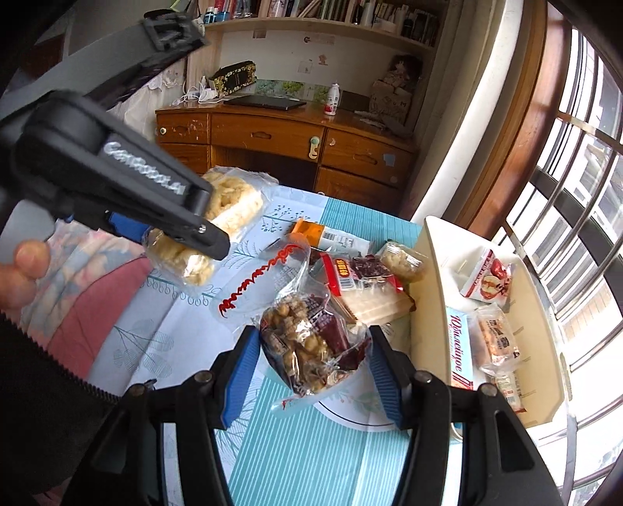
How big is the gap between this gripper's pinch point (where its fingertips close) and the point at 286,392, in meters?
0.128

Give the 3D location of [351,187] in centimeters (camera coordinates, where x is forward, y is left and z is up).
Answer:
(88.3, -15.1, 31.3)

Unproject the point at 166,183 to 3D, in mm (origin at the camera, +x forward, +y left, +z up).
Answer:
(64, 48, 28)

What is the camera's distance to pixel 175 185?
0.222ft

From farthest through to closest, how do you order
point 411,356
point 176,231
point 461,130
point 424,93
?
point 424,93 > point 461,130 > point 411,356 > point 176,231

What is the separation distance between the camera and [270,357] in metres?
0.112

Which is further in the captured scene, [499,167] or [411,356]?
[499,167]

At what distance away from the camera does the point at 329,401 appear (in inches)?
8.55

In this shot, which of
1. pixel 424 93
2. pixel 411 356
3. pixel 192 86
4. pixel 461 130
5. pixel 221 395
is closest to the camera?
pixel 221 395

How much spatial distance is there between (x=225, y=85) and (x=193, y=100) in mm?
185

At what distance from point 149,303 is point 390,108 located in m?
1.212

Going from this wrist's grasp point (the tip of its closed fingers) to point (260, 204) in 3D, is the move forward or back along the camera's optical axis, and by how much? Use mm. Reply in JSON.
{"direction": "forward", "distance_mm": 25}

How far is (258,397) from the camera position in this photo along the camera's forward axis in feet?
0.682

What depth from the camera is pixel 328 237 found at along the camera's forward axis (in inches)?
14.14

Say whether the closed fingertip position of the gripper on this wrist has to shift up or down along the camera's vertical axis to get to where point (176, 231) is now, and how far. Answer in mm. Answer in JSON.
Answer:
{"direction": "up", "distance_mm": 53}

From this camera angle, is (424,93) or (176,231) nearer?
(176,231)

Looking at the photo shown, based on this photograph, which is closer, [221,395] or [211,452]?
[211,452]

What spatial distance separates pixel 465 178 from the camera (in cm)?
57.8

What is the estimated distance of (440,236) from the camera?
346 millimetres

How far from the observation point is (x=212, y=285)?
287mm

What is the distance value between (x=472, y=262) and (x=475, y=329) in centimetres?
14.4

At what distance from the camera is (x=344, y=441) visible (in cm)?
18.9

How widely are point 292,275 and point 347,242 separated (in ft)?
0.815

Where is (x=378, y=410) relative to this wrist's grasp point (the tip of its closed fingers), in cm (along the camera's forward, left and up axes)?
(8.6, -6.9, -11.6)

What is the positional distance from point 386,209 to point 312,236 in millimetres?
652

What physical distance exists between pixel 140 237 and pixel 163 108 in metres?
1.125

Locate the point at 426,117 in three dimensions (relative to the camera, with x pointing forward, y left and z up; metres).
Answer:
(0.688, -0.426, 0.565)
